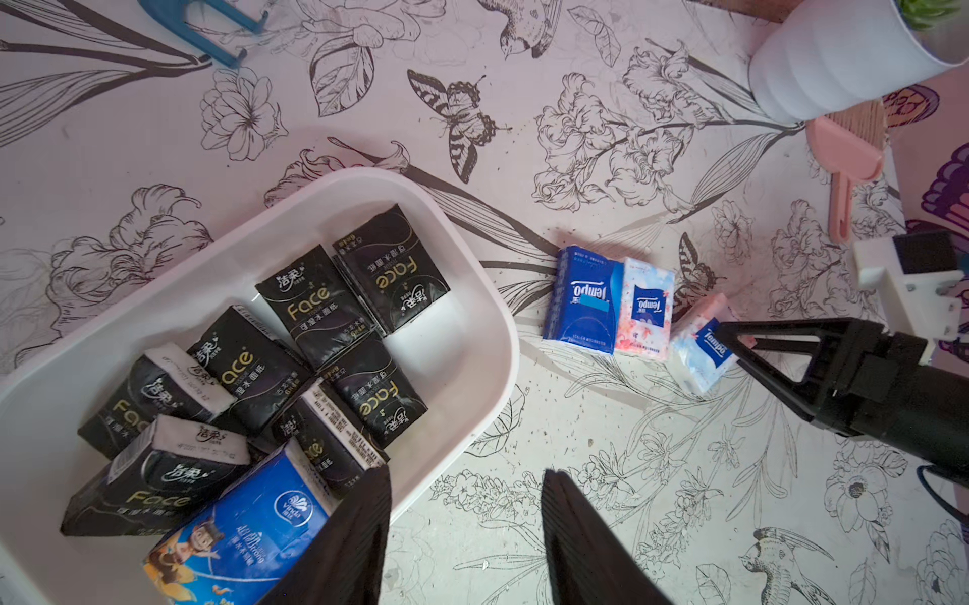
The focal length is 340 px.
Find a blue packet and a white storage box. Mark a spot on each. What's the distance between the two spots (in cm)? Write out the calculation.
Blue packet: pixel (583, 311), depth ≈ 25.8 cm
White storage box: pixel (455, 349), depth ≈ 26.1 cm
Gap in the image plane ≈ 10.1 cm
Depth gap = 26.1 - 25.8 = 0.3 cm
Total distance = √(gap in the image plane² + depth gap²) = √(10.1² + 0.3²) = 10.1 cm
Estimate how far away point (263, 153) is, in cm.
24.1
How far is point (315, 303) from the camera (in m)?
0.215
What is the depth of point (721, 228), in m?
0.345
